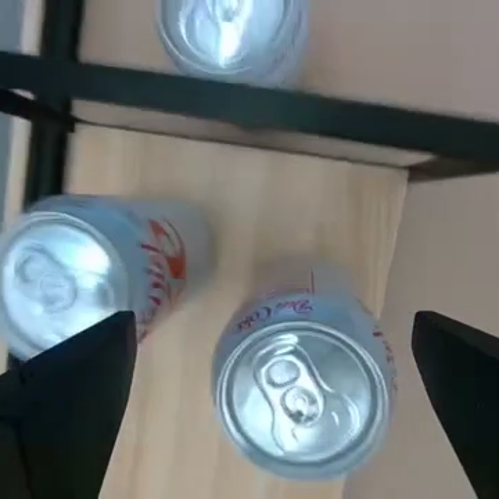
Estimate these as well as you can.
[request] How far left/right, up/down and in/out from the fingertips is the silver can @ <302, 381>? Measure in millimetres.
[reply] Shift 11 millimetres right, 28 millimetres down and 20 millimetres forward.
